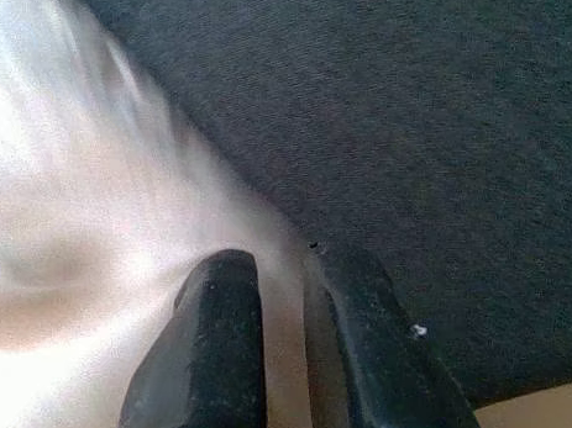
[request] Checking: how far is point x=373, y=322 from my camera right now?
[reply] 65 millimetres
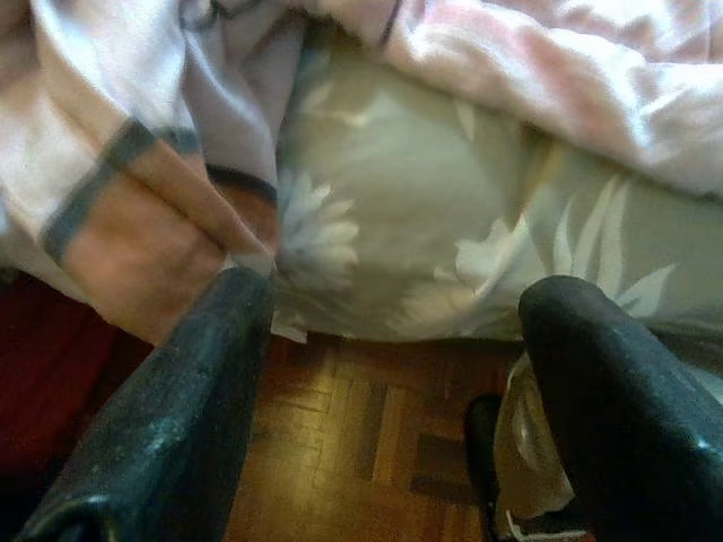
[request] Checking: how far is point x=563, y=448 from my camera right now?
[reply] 85 millimetres
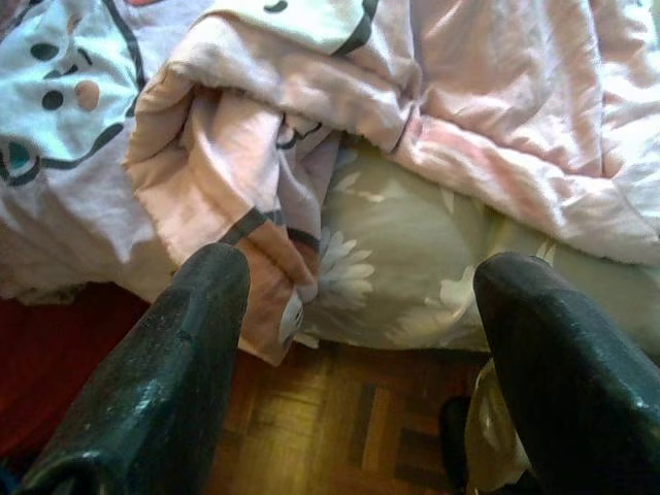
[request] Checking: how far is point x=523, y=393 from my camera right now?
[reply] 79 millimetres
